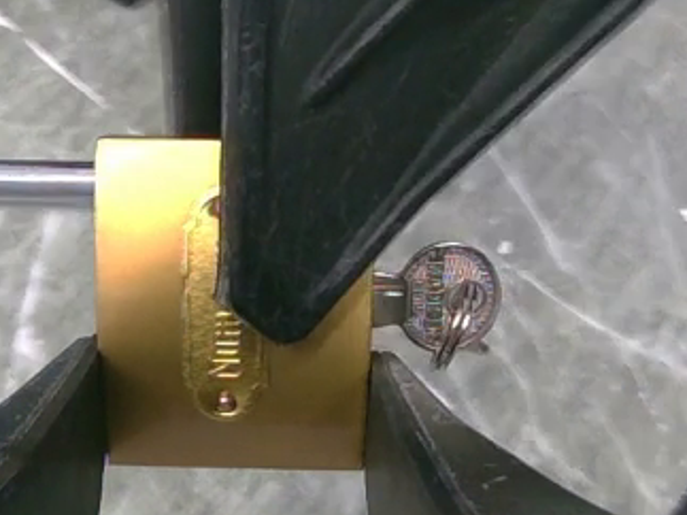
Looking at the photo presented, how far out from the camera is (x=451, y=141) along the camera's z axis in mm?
125

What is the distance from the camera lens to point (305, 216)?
0.399ft

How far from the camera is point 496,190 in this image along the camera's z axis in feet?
1.44

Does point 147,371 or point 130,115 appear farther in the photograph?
point 130,115

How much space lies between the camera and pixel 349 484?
362 mm

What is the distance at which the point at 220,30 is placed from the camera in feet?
0.46

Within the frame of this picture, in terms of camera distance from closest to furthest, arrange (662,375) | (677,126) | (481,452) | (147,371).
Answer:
(481,452) < (147,371) < (662,375) < (677,126)

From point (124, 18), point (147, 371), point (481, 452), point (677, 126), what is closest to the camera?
point (481, 452)

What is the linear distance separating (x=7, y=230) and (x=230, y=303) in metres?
0.30

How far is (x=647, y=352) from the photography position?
1.359ft

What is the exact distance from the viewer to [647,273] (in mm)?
433

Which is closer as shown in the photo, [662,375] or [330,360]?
[330,360]

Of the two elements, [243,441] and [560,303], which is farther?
[560,303]

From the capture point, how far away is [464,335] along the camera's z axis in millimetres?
153

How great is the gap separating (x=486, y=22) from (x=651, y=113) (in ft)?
1.27

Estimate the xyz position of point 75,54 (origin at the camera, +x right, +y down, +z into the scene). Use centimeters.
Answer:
(-14.2, -10.8, 43.2)

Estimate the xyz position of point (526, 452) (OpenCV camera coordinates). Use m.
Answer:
(0.082, 0.088, 0.382)

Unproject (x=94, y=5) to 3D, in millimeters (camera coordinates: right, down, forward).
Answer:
(-136, -138, 448)

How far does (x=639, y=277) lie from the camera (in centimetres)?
43.1

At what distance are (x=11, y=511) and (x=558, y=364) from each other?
13.72 inches

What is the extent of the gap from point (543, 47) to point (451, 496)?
0.231 ft

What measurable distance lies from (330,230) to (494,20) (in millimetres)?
39
